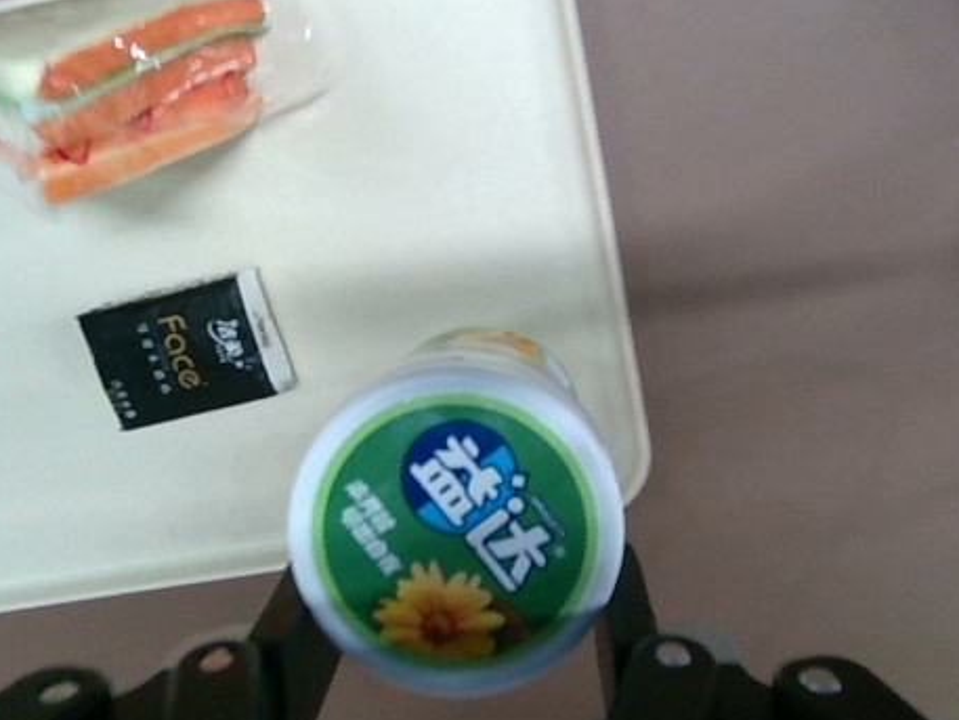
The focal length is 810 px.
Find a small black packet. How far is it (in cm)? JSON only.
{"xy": [200, 349], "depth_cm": 33.1}
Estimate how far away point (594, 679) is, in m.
0.398
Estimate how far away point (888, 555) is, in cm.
37.7
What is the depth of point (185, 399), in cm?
33.8
